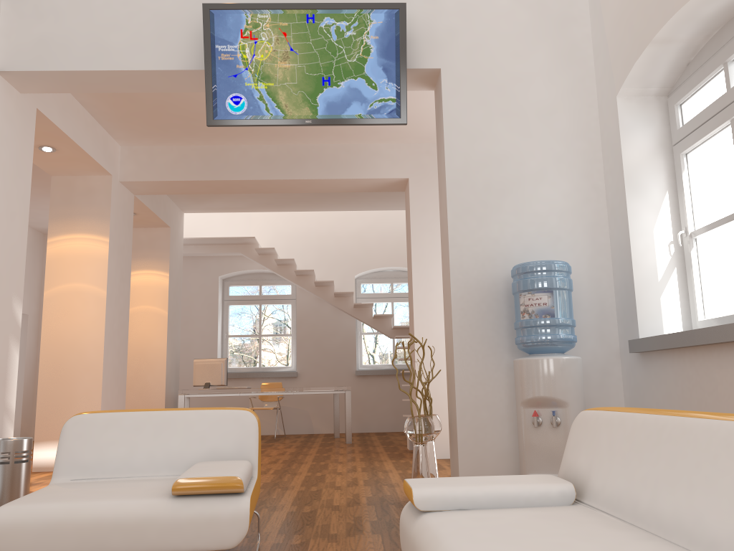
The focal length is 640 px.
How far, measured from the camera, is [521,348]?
13.0 ft

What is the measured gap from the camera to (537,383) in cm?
379

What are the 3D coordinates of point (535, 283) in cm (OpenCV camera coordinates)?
(103, 5, 390)

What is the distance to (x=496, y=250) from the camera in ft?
14.3

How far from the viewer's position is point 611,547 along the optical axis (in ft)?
4.87

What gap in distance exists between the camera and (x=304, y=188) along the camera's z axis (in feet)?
23.9

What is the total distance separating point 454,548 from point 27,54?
179 inches

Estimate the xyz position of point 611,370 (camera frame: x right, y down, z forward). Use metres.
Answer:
(1.63, 0.63, 4.24)

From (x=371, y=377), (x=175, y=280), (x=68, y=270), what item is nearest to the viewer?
(x=68, y=270)

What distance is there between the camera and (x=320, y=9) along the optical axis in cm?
435

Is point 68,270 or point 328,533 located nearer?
point 328,533

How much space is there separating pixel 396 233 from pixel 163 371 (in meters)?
4.50

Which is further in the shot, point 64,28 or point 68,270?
point 68,270

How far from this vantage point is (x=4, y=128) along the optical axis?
4585mm

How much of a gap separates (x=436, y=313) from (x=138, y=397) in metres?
4.34

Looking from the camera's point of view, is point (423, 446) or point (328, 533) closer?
point (328, 533)

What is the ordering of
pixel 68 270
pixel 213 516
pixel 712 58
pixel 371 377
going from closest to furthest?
pixel 213 516, pixel 712 58, pixel 68 270, pixel 371 377

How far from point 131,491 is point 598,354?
305 cm

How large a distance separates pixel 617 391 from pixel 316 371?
22.4 ft

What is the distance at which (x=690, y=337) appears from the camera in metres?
3.26

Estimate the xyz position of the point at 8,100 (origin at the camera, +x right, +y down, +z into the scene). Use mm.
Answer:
(-2618, -1274, 4639)

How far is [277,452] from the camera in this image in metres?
7.52

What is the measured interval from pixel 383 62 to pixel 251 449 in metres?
2.76
